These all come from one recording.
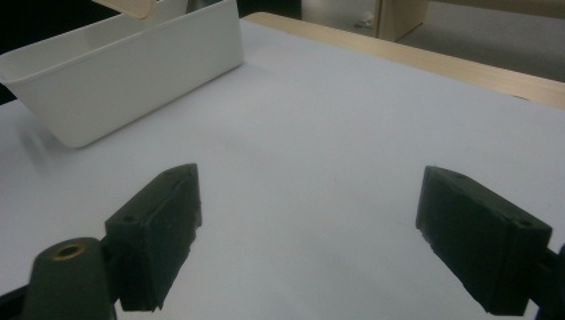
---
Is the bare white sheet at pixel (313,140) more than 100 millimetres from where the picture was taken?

yes

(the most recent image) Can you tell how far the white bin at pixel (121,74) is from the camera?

~320 millimetres

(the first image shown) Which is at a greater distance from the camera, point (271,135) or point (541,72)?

point (541,72)

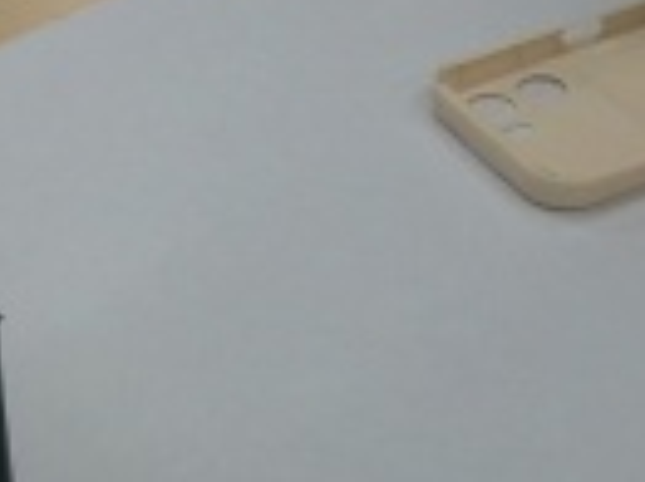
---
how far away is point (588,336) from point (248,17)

~218 millimetres

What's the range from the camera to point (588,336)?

~285 millimetres

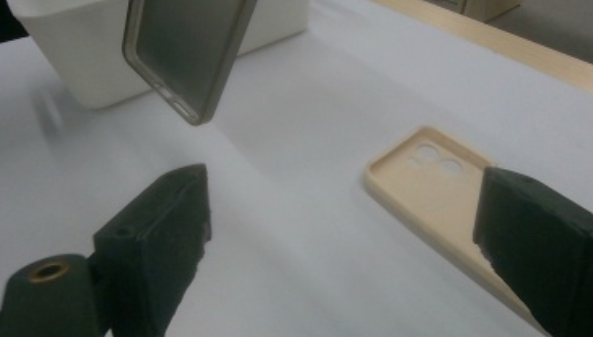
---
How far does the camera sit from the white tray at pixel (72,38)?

~281 millimetres

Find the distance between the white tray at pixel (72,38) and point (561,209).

~332 millimetres

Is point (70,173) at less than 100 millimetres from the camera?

no

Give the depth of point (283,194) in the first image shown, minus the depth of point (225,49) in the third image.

70 millimetres

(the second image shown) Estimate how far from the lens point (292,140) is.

~368 millimetres

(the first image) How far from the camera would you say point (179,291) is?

~204 millimetres

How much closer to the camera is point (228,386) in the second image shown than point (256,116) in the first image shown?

61 millimetres

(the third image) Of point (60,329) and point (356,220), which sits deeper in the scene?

point (356,220)

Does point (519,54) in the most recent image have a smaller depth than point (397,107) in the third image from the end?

no

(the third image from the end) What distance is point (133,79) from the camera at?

~332 millimetres

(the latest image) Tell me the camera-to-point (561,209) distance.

~70 millimetres

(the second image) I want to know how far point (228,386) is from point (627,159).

~154 millimetres

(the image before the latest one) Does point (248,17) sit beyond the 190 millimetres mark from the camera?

yes

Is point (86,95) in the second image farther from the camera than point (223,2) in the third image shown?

yes

